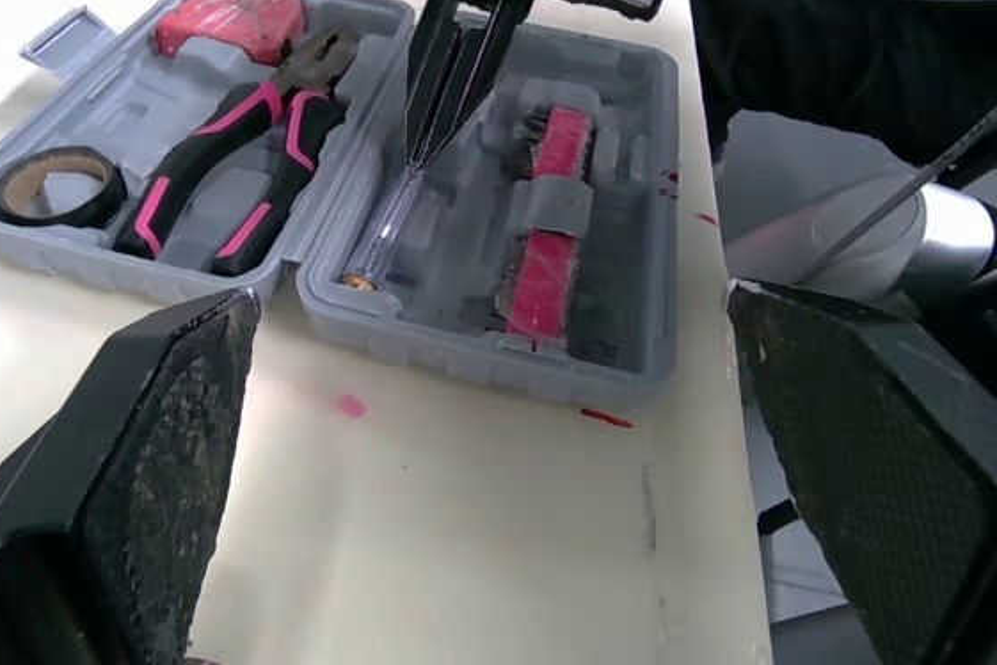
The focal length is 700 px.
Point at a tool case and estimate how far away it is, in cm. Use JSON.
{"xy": [130, 100], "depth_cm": 29.5}
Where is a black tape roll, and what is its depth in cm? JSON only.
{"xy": [23, 180], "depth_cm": 24.9}
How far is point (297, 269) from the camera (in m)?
0.242
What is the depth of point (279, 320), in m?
0.231
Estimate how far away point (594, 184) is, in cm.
27.2
